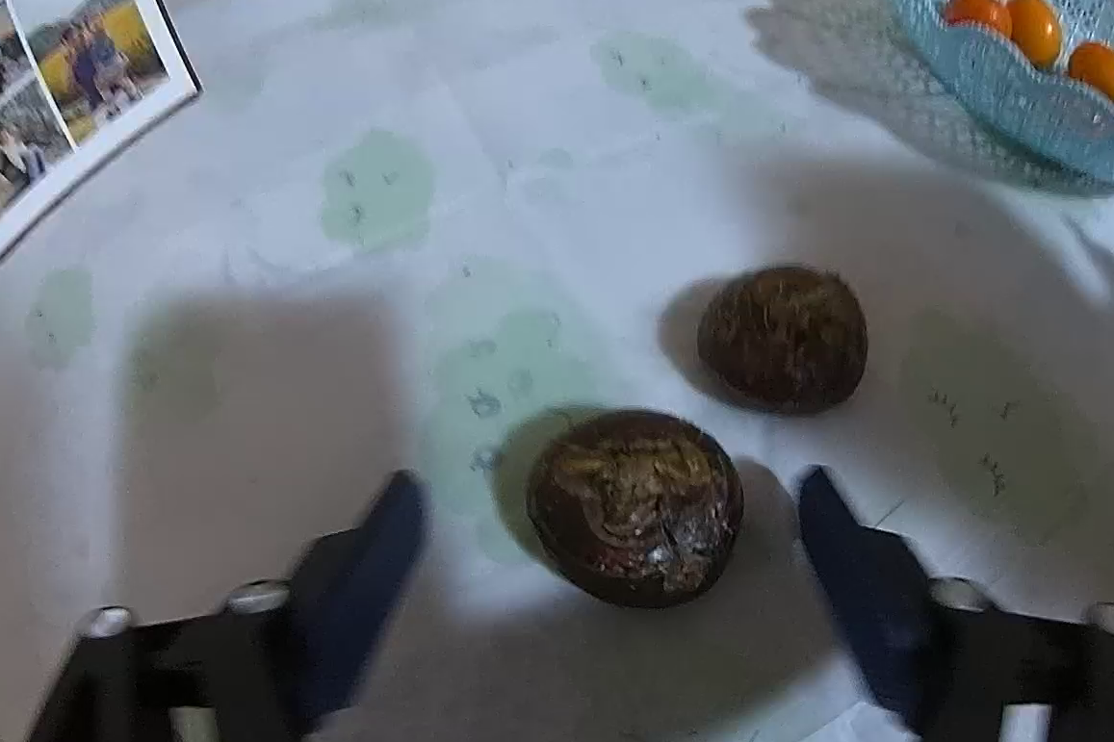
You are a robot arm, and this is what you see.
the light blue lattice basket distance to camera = 15cm.
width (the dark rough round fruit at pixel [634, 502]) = 4cm.
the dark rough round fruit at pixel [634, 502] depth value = 10cm.
